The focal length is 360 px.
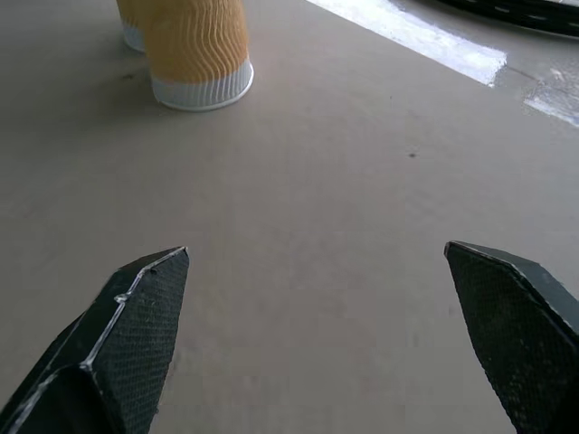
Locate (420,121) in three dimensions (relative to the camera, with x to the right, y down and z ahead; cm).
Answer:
(8.4, -6.0, 22.3)

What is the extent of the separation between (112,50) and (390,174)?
0.759 ft

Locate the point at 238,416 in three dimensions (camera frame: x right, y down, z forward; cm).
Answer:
(-1.7, 7.2, 12.8)

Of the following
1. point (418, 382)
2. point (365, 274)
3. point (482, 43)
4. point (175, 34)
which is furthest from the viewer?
point (482, 43)

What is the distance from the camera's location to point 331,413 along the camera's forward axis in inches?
5.05

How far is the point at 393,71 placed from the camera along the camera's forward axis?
25.7 centimetres

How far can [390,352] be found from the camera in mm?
141

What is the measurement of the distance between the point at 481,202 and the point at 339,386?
0.121 metres

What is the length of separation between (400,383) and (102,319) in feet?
0.367

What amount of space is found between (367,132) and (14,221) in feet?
0.655

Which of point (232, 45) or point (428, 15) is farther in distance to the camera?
point (428, 15)

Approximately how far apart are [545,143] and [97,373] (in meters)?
0.252

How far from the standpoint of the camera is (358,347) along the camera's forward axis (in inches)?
5.63

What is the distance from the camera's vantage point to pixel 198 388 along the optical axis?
0.133m

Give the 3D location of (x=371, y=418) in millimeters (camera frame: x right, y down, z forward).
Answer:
(31, 72, 126)

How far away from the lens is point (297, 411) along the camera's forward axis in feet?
0.423

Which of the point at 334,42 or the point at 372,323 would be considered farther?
the point at 334,42

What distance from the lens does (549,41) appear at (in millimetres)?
280

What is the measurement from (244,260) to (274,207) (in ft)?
0.112

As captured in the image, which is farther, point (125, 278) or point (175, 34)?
point (175, 34)

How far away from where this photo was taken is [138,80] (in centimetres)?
25.0

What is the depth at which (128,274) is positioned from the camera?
0.244 ft

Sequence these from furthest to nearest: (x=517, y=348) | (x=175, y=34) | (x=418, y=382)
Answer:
1. (x=175, y=34)
2. (x=418, y=382)
3. (x=517, y=348)
